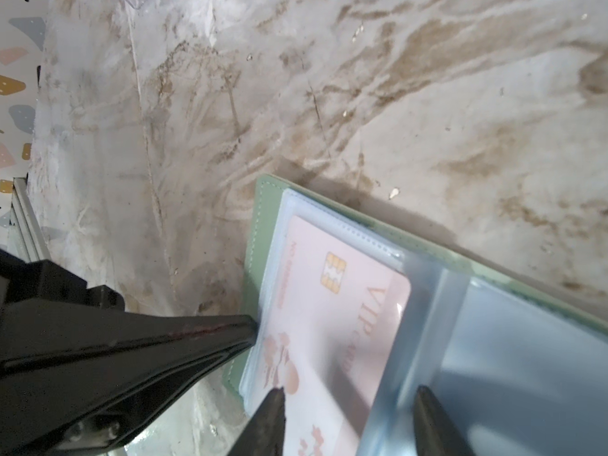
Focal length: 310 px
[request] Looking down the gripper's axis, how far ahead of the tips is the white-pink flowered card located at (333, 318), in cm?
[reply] around 1.8 centimetres
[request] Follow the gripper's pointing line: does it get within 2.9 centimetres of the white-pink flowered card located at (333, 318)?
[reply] yes
